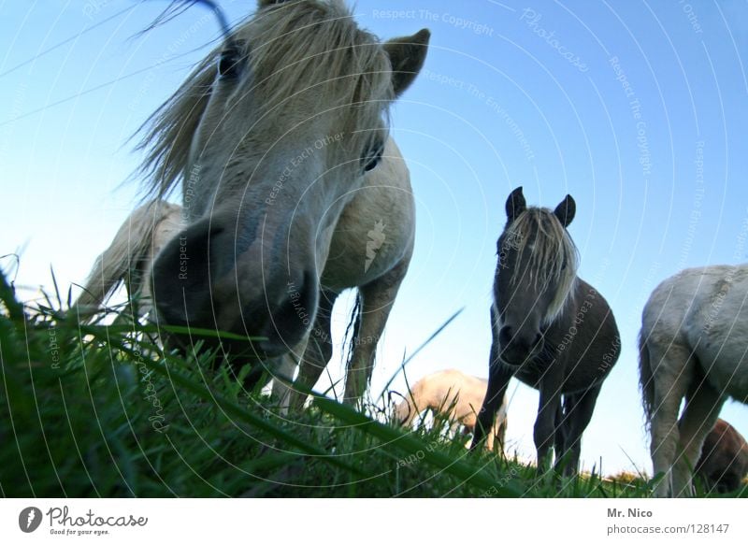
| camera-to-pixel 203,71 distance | 8 feet |
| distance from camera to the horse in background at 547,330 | 11 feet |
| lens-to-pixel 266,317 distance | 6 feet |
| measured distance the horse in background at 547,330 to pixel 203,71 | 6 feet |
